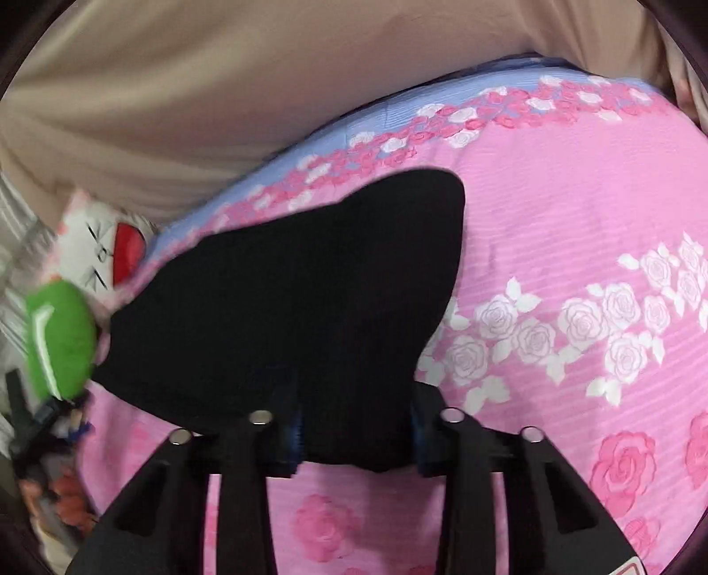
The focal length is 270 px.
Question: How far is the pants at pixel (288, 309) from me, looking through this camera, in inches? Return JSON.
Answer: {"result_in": 7.6}

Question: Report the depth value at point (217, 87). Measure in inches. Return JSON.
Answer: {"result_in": 10.4}

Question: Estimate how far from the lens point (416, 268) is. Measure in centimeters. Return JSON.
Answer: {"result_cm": 15.7}

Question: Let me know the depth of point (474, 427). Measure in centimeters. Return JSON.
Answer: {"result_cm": 7.5}

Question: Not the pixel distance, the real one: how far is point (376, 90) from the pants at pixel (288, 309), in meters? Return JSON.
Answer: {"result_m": 0.356}

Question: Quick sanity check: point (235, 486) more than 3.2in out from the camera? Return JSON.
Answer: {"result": false}

